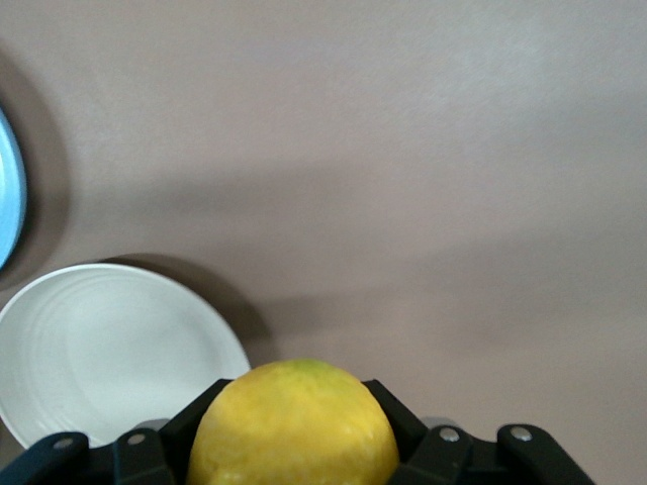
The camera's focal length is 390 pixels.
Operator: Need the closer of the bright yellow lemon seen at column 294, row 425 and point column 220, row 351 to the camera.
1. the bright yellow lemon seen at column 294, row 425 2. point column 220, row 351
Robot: 1
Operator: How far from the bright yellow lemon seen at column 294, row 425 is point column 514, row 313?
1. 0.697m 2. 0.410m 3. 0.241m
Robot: 3
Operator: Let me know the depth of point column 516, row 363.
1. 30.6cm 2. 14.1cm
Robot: 1
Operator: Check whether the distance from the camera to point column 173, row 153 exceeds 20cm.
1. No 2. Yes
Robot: 2
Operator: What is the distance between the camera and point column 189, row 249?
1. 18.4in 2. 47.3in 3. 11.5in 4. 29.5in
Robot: 3
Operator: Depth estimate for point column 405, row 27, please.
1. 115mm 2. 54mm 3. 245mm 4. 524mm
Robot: 3
